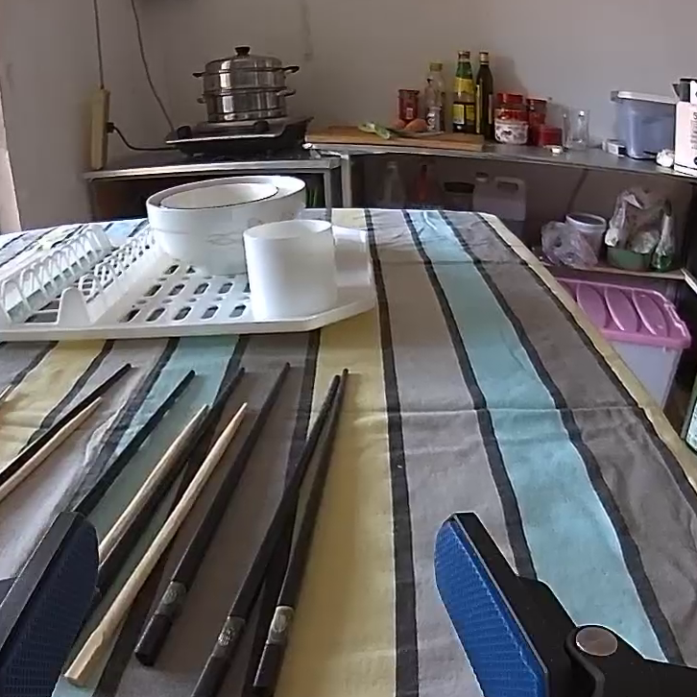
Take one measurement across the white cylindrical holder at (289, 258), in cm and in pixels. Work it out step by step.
True size ≈ 6.4 cm
Opposite edges: (247, 275), (334, 264)
Apparent size = √((334 − 247)² + (275 − 264)²) = 88 px
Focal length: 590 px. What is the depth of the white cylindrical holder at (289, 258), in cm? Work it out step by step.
Depth = focal length × true size / apparent size = 590 × 6.4 / 88 = 42.9 cm
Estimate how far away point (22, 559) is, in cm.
24.0
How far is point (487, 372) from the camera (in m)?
0.37
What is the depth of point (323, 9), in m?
1.60
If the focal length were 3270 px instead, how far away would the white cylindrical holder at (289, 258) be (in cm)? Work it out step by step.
Depth = focal length × true size / apparent size = 3270 × 6.4 / 88 = 237.8 cm
